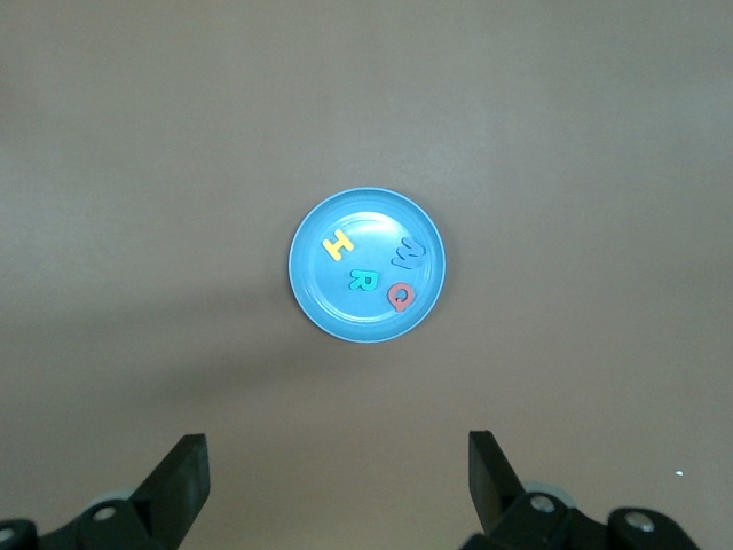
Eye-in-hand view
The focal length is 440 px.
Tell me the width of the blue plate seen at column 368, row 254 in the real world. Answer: My estimate is 19.8 cm.
